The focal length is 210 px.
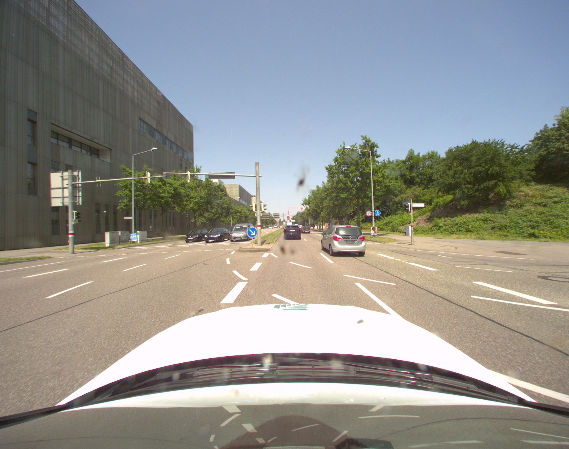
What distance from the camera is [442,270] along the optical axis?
7.06m

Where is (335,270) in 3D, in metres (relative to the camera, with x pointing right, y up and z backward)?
(1.57, -1.58, -7.12)

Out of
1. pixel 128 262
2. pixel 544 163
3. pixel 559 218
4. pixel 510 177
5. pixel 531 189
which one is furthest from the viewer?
pixel 544 163

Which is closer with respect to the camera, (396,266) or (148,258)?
(396,266)

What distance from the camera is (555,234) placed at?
16969 mm

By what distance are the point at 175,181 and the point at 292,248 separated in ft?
73.2

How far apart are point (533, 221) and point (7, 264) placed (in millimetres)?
37866

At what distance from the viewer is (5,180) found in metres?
17.7

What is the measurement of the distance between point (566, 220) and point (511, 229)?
3848 mm

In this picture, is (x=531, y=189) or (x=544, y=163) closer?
(x=531, y=189)

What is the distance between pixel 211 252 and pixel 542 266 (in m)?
14.5

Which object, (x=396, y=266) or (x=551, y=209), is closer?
(x=396, y=266)

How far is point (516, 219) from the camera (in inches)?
770

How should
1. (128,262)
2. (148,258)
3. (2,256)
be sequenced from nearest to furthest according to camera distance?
(128,262) → (148,258) → (2,256)

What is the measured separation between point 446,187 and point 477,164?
3485 mm

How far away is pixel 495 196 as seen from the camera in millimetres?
25310

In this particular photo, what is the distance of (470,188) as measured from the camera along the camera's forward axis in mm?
23165

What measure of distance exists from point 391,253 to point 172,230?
42.7 metres

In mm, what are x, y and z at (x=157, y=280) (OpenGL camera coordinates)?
(-3760, -1634, -6124)

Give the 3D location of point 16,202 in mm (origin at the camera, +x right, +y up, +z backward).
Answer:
(-23535, 1824, -18422)

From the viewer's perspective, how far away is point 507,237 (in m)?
17.6

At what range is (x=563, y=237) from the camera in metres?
16.2

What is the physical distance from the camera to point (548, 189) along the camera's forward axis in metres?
22.8
